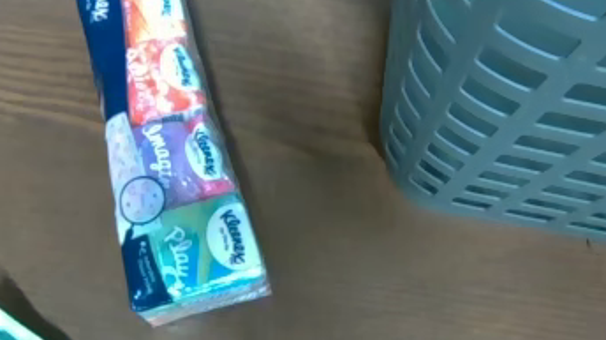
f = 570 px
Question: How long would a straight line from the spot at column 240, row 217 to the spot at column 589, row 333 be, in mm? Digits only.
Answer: 229

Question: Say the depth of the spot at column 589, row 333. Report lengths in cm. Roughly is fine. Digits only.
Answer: 37

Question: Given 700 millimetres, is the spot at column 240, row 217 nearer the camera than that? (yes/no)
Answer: yes

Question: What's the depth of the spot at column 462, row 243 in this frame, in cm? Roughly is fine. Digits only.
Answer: 38

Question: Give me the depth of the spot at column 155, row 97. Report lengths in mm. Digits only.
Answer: 331

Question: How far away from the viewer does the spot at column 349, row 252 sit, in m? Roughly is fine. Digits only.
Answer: 0.37

